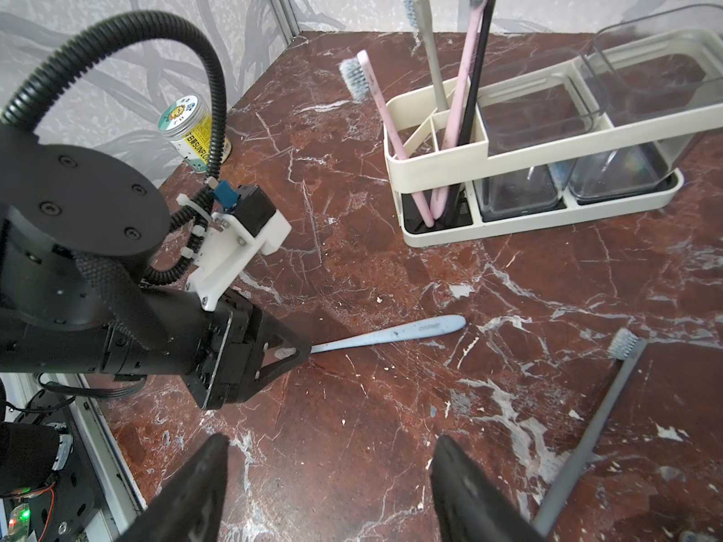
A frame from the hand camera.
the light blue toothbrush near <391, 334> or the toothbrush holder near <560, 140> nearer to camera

toothbrush holder

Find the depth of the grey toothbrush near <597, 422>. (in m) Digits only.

0.231

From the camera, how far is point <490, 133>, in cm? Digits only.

25.4

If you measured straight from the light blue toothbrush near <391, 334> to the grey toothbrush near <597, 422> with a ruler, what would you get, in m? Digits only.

0.156

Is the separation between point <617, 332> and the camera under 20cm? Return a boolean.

false

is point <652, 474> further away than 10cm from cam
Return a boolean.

true

